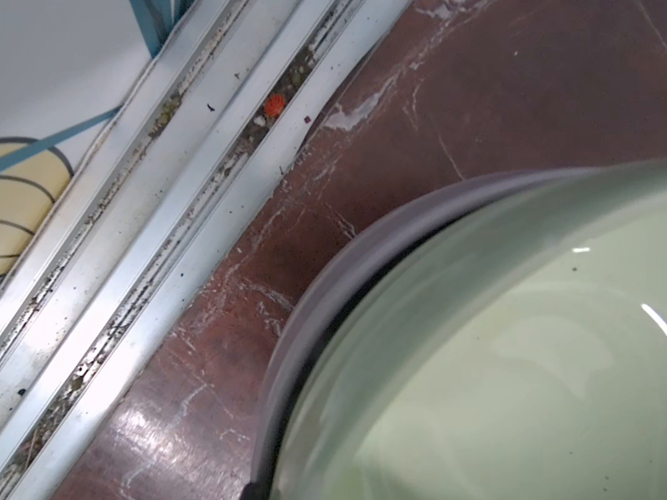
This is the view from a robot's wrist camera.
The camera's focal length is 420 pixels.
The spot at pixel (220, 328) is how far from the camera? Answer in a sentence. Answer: The spot at pixel (220, 328) sits about 6.2 inches away.
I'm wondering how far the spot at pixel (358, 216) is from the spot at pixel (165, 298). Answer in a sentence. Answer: It's about 3.3 inches.
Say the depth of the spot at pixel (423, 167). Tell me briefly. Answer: Close to 6.5 inches.
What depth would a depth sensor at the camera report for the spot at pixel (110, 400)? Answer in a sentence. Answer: The depth is 6.1 inches.
